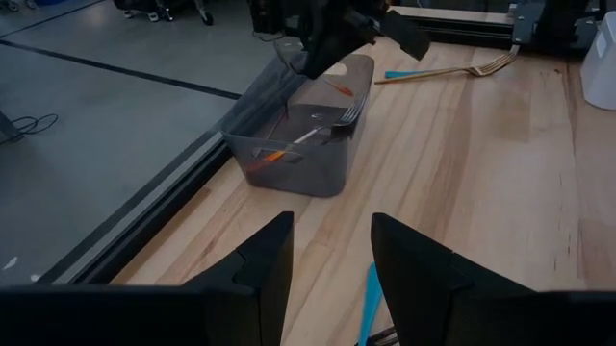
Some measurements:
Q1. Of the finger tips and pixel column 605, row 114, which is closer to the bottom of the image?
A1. the finger tips

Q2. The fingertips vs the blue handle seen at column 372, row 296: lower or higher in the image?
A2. higher

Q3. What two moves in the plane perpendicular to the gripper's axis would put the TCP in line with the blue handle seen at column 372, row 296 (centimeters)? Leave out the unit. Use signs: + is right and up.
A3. [4.3, -13.2]

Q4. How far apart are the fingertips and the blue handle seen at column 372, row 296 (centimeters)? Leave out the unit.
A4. 18.3

